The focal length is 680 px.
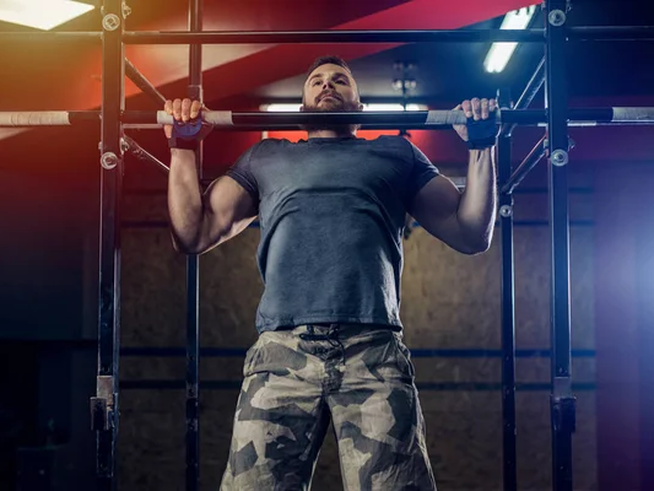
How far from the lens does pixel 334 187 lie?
71.9 inches

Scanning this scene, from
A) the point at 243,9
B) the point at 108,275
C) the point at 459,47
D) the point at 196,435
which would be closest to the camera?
the point at 108,275

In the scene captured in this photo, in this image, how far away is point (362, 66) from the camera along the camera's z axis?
4.50 metres

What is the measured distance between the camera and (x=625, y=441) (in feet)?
16.0

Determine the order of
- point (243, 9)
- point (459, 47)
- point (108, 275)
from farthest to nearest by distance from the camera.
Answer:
point (459, 47)
point (243, 9)
point (108, 275)

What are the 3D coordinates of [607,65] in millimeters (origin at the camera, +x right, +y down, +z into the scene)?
(1850, -1184, 4480)

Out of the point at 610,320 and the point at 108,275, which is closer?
the point at 108,275

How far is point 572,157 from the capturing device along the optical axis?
4787mm

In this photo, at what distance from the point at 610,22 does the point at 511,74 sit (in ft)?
2.60

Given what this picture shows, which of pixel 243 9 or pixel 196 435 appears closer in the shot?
pixel 196 435

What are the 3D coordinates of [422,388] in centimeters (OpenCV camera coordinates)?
(71, 105, 503)

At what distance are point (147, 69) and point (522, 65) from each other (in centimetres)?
246

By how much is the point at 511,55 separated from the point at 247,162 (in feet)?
8.55

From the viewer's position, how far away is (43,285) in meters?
4.37

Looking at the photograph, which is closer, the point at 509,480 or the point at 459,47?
the point at 509,480

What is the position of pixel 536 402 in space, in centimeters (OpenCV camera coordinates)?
(154, 115, 500)

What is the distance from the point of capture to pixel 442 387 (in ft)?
16.5

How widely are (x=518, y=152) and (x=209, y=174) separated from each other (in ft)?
7.31

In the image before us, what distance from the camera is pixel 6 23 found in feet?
10.5

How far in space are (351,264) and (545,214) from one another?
3617 millimetres

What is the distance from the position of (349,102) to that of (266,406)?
0.93 m

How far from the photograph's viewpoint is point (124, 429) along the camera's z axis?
508 centimetres

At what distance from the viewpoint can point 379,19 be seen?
10.0ft
